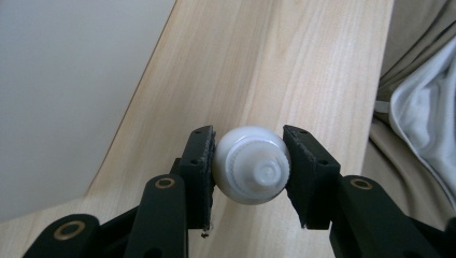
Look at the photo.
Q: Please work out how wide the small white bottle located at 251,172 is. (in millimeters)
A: 29 millimeters or so.
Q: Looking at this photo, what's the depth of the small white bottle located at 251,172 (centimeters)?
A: Maybe 8.0 centimeters.
